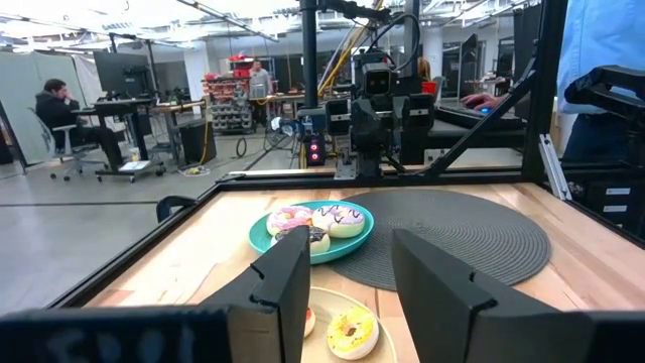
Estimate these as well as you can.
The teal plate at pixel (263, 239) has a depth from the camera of 0.475 m.
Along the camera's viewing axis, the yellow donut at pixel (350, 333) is 0.289 m out.
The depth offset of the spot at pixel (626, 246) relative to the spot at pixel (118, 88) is -3.143 m.
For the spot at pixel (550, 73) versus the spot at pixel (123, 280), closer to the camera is the spot at pixel (123, 280).
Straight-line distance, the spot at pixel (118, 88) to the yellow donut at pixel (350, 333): 4.180 m.
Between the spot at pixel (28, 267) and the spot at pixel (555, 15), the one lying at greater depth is the spot at pixel (28, 267).
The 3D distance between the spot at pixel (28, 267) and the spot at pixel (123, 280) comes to 2.265 m.
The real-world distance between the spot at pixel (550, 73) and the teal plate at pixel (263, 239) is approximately 0.633 m.
